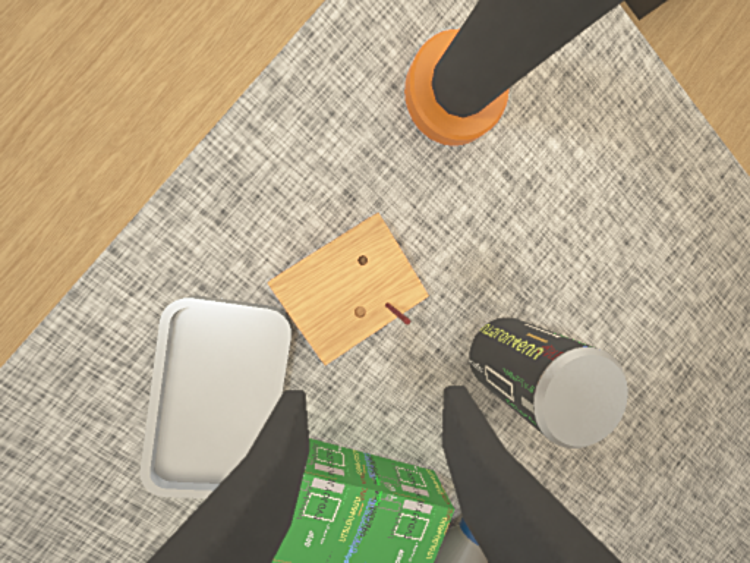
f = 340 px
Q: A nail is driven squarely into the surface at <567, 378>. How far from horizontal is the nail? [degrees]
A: around 90 degrees
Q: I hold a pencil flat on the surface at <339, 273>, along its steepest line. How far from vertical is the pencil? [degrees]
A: around 90 degrees
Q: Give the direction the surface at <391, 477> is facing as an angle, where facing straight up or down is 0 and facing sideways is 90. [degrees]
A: around 90 degrees
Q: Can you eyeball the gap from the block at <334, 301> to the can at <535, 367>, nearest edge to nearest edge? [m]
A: around 0.077 m
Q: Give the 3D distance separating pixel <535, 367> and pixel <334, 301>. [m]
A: around 0.153 m
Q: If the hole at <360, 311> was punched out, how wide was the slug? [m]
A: around 0.009 m
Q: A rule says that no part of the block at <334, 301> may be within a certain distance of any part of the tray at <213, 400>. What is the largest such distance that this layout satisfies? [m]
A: around 0.009 m
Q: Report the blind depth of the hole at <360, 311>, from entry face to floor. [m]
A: around 0.007 m
